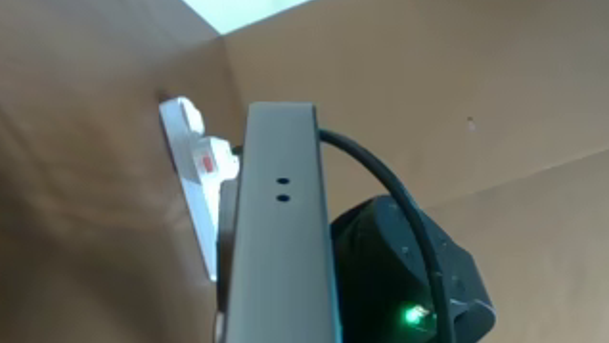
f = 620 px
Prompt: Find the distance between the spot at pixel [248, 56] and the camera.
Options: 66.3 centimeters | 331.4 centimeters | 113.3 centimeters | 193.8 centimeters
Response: 113.3 centimeters

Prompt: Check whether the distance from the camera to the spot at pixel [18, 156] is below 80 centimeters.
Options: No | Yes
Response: Yes

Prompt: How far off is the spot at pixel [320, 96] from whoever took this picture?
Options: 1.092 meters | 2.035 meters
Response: 1.092 meters

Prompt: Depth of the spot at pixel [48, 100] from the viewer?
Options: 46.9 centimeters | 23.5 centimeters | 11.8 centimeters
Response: 46.9 centimeters

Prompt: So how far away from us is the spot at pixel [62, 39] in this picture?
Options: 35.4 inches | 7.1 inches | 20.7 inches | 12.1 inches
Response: 20.7 inches

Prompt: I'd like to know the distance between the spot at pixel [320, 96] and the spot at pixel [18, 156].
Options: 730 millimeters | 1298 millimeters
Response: 730 millimeters

